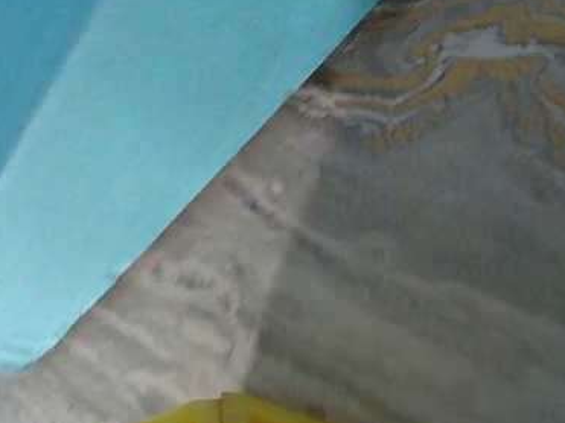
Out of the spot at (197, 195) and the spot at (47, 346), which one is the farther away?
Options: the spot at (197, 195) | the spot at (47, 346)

the spot at (47, 346)

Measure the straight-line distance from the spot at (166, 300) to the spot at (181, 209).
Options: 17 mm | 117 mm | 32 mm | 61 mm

17 mm

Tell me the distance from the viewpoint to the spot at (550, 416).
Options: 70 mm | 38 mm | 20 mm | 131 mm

70 mm

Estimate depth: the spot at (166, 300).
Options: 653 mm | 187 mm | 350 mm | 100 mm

100 mm

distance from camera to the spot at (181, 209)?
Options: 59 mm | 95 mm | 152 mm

95 mm

